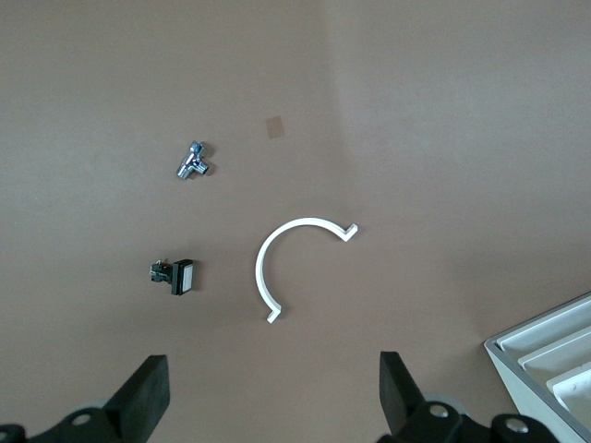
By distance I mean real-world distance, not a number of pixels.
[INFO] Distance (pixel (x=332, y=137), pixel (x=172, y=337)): 406 millimetres
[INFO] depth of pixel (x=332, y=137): 529 millimetres
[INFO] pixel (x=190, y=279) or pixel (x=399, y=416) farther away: pixel (x=190, y=279)
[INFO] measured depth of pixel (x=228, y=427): 594 millimetres
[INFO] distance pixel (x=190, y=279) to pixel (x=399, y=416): 478 millimetres
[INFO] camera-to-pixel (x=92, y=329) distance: 581 millimetres
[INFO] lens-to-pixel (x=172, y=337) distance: 578 millimetres
